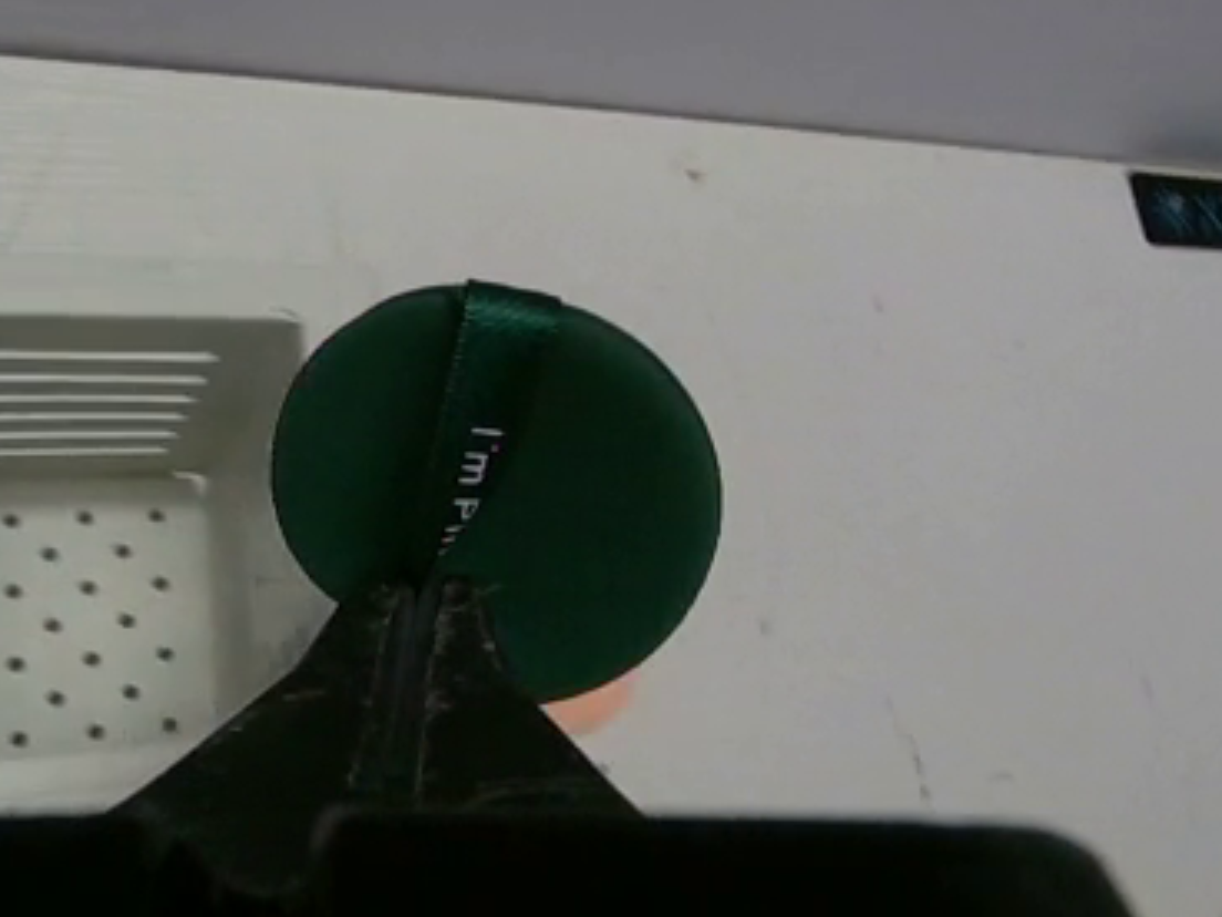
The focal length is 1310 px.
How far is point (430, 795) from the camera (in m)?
0.083
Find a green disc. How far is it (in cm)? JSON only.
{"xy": [483, 433], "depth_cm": 13.5}
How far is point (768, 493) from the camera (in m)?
0.423
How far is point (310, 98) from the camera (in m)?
0.406
